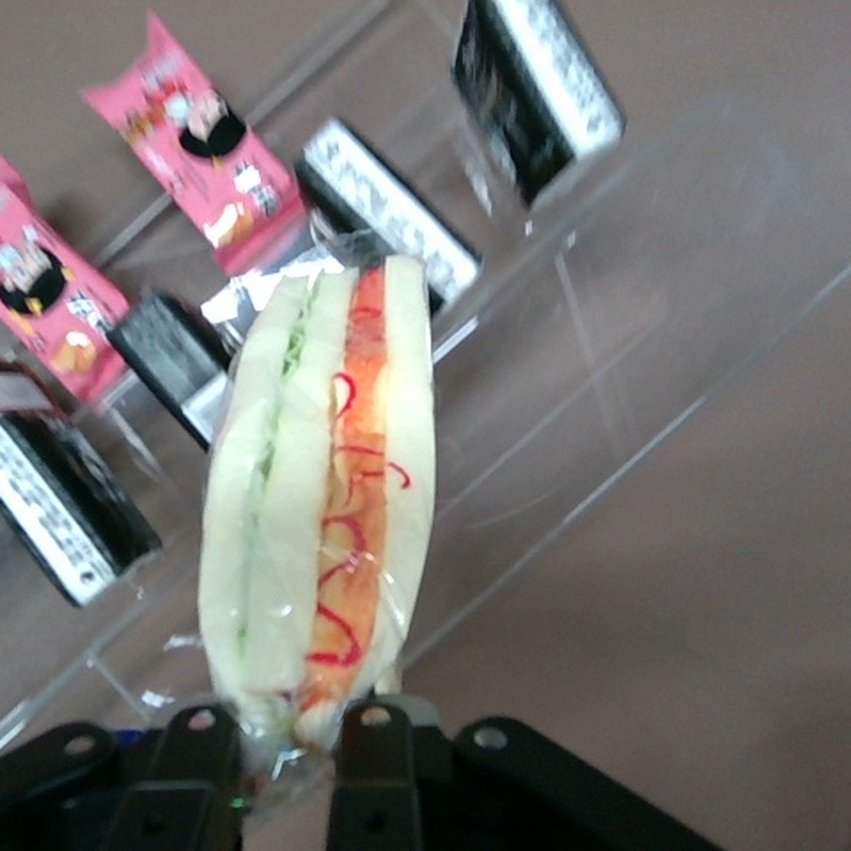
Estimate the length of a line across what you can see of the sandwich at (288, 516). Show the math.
Physical size ~ 4.3 cm
Edges: (205, 511), (431, 527)
Size in pixels = sqrt((431 - 205)**2 + (527 - 511)**2) = 227 px
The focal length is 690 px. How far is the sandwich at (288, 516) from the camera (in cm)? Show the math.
Distance = focal length * physical size / size in pixels = 690 * 4.3 / 227 = 13.1 cm
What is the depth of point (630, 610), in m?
0.379
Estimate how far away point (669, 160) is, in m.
0.375
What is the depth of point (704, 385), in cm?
37.6
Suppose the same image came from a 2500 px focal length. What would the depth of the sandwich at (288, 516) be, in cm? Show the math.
Distance = focal length * physical size / size in pixels = 2500 * 4.3 / 227 = 47.4 cm
